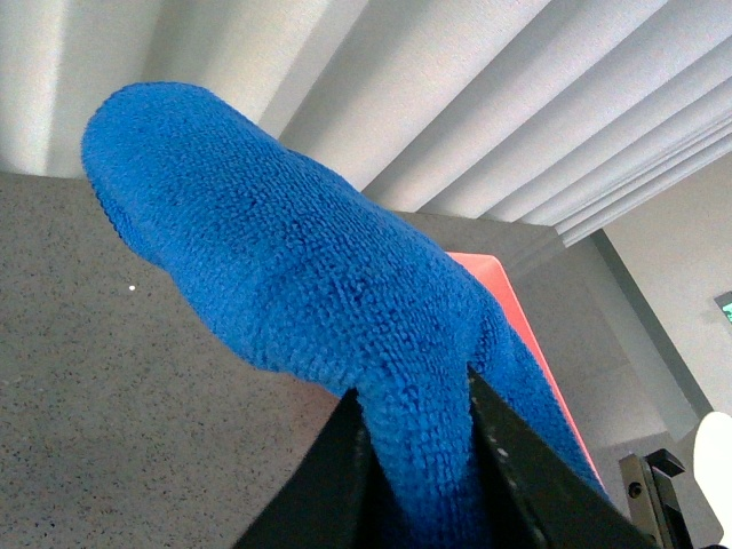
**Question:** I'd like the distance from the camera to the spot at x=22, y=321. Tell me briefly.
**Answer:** Approximately 35.1 centimetres.

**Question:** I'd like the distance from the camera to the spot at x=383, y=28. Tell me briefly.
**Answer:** Approximately 42.9 centimetres.

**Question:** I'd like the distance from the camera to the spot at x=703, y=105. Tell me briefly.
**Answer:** Approximately 81.1 centimetres.

